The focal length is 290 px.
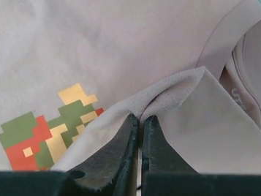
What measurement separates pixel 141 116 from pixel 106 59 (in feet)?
0.369

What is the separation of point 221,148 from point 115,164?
0.156 m

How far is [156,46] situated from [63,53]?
0.078 metres

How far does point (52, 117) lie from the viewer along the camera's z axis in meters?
0.250

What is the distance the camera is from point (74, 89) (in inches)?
9.73

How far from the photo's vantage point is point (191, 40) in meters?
0.242

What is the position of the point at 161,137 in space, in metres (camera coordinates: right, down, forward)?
(0.012, 0.015, 0.109)

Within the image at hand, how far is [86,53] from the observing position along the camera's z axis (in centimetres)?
24.4

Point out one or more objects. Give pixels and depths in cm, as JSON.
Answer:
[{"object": "collar", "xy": [242, 59], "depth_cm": 24.3}]

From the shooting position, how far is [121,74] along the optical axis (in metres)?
0.245

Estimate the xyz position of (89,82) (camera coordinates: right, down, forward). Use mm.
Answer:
(-35, -14, 246)

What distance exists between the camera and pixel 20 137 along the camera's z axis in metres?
0.252

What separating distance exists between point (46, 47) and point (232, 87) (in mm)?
162

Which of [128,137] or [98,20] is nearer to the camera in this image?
[128,137]

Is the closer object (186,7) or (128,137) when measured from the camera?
(128,137)

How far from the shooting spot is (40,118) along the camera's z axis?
250 millimetres

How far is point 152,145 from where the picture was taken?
0.101 meters

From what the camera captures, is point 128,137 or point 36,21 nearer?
point 128,137
